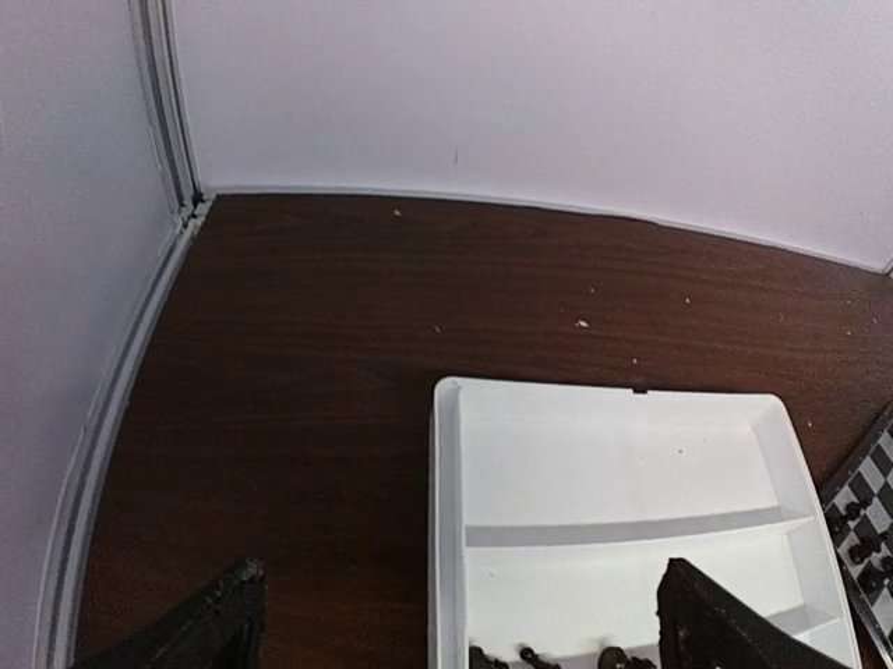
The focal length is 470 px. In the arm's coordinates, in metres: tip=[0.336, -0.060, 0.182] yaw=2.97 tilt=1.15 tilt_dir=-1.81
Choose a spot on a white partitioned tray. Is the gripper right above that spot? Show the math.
White partitioned tray: at (568, 491)
Where the gripper would land: (415, 648)
Error right in the picture ≈ 0.094 m
Error up in the picture ≈ 0.102 m
Picture right, in the arm's axes = (cos(yaw), sin(yaw)) = (cos(2.97), sin(2.97)) = (-0.985, 0.171)
Picture up, in the arm's axes = (-sin(yaw), cos(yaw)) = (-0.171, -0.985)
Move = error right × picture right + error up × picture up = 0.094 × (-0.985, 0.171) + 0.102 × (-0.171, -0.985) = (-0.110, -0.084) m
Goal = tip + move = (0.336, -0.060) + (-0.110, -0.084) = (0.226, -0.144) m
Distance to move = √((-0.110)² + (-0.084)²) = 0.138 m
Lined up (within 0.02 m)? 0.138 ≥ 0.02, so no
